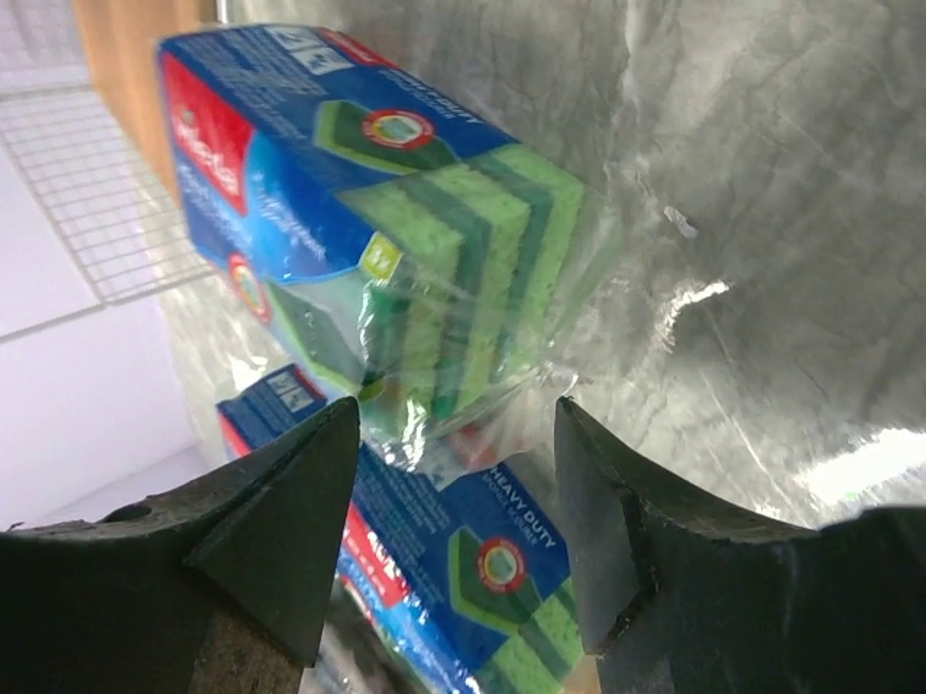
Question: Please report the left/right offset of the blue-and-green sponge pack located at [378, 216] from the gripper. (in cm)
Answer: left by 1.6 centimetres

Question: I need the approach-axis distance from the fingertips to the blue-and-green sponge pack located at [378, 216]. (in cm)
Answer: 1.9 centimetres

